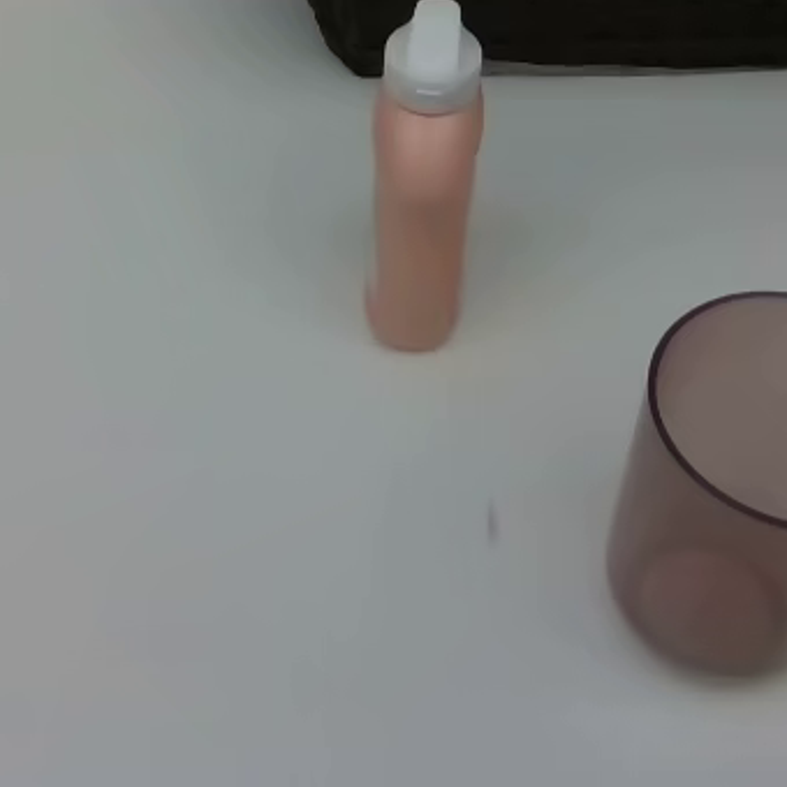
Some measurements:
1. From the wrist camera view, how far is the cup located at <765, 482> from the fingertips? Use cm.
29.9
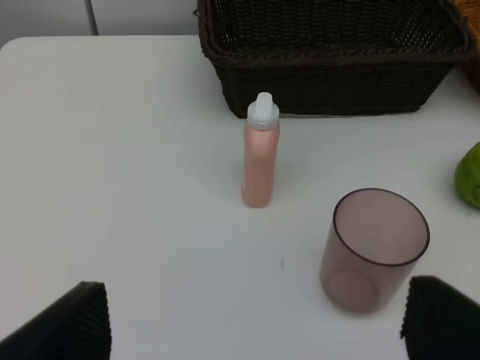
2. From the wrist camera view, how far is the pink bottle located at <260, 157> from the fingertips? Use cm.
29.6
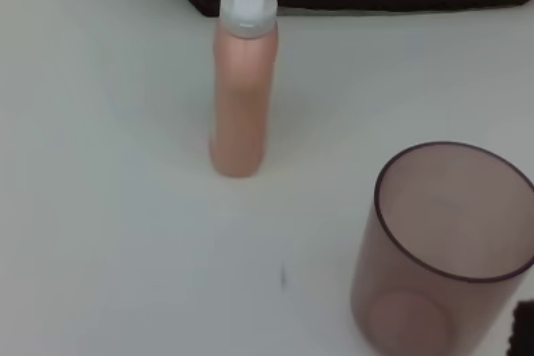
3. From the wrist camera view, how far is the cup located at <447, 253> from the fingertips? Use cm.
29.9
